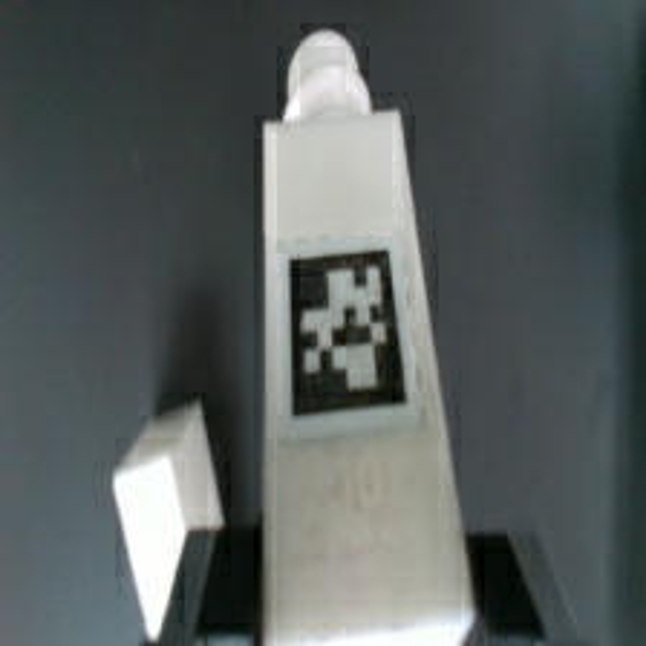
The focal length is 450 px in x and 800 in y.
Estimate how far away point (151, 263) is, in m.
0.173
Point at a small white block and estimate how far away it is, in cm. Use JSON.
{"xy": [165, 488], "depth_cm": 15.0}
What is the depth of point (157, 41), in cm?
16.3
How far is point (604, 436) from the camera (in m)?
0.171
